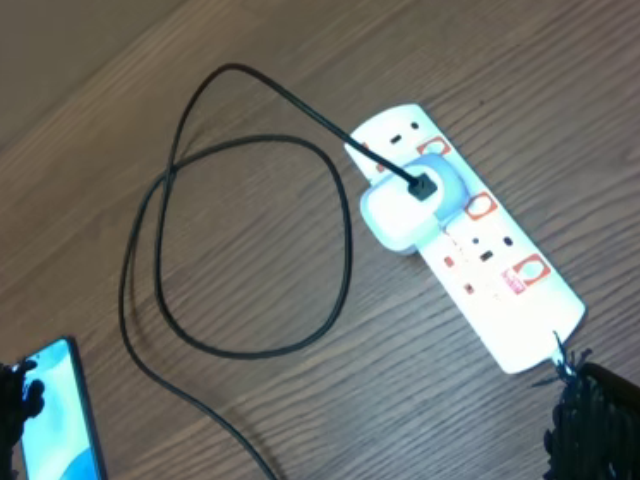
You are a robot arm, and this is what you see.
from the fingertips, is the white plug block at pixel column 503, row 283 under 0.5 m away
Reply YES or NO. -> YES
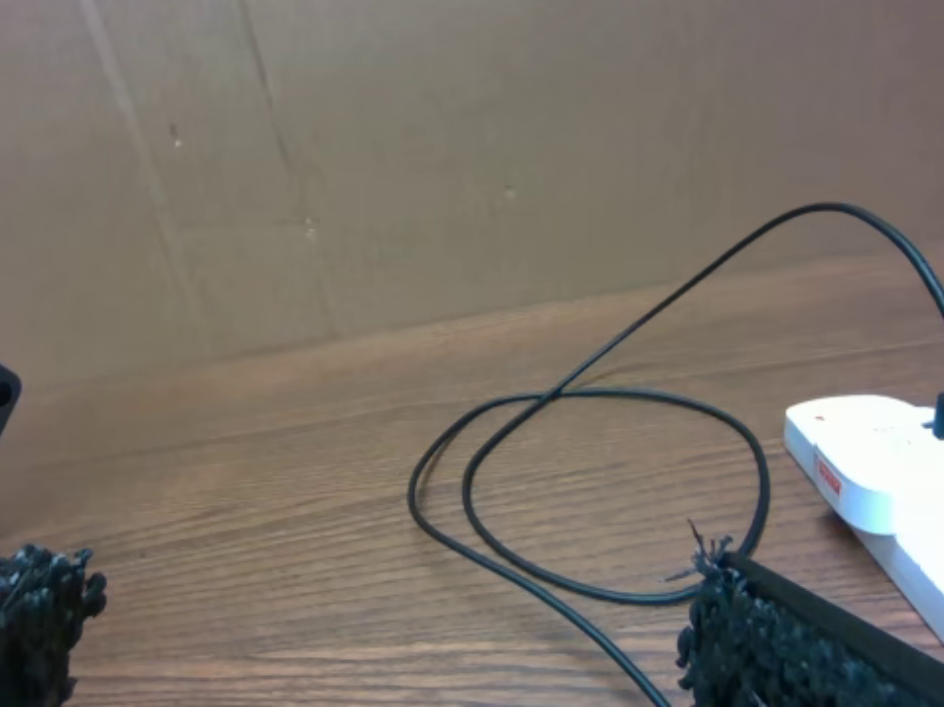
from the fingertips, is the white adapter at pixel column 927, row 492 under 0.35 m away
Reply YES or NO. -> YES
